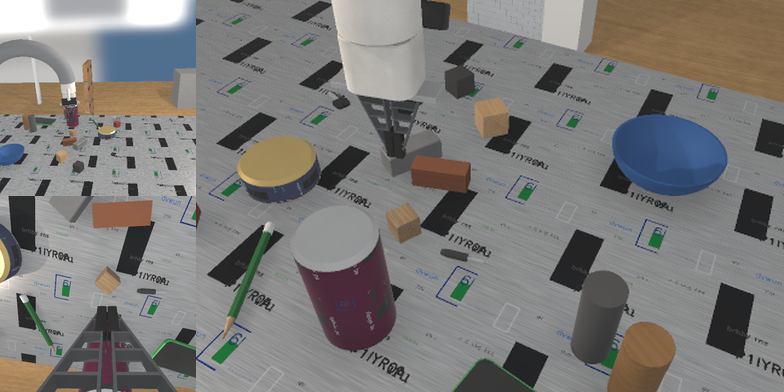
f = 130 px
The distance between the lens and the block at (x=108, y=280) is 0.18 m.
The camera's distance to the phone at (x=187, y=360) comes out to 0.27 m.
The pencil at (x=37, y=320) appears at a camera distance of 0.24 m.
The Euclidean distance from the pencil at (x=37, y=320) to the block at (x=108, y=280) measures 0.15 m.
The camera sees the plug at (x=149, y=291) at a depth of 0.20 m.
